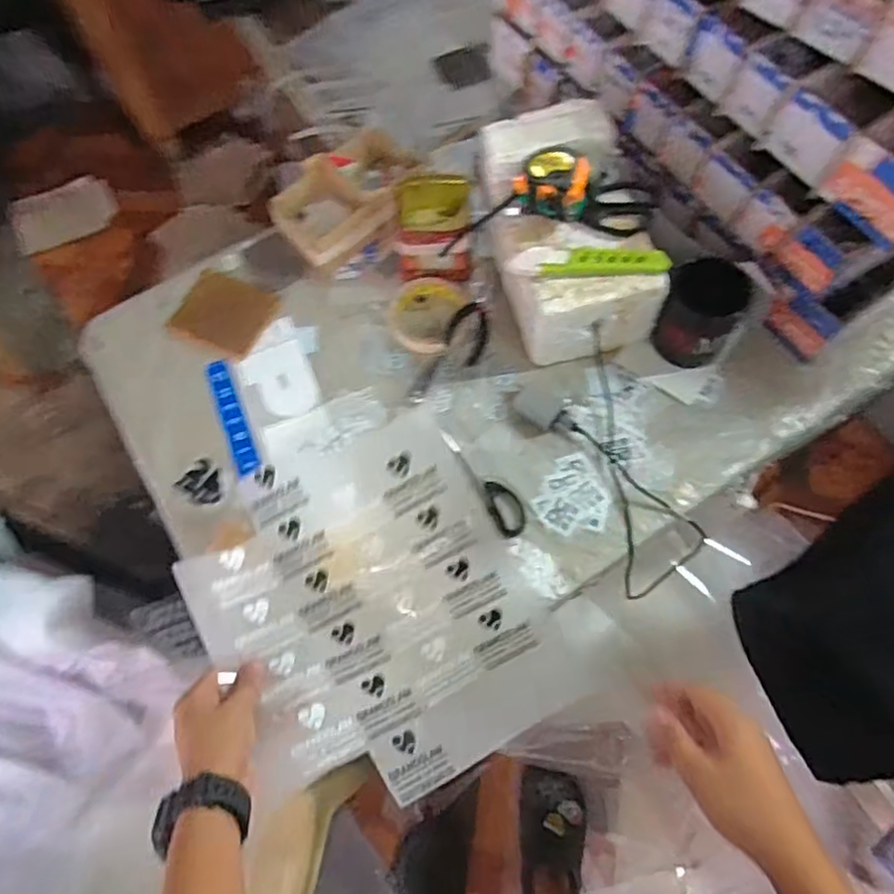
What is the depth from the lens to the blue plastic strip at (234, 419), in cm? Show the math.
Edges: (214, 361), (252, 474)
True span across the view ~ 13.7 cm
Span in pixels = sqrt((252 - 214)**2 + (474 - 361)**2) = 119 px
Focal length ~ 660 px
Distance from the camera = focal length * true span / span in pixels = 660 * 13.7 / 119 = 76.0 cm
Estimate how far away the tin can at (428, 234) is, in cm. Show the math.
Edges: (434, 173), (435, 277)
True span across the view ~ 12.6 cm
Span in pixels = sqrt((435 - 434)**2 + (277 - 173)**2) = 104 px
Distance from the camera = focal length * true span / span in pixels = 660 * 12.6 / 104 = 80.0 cm
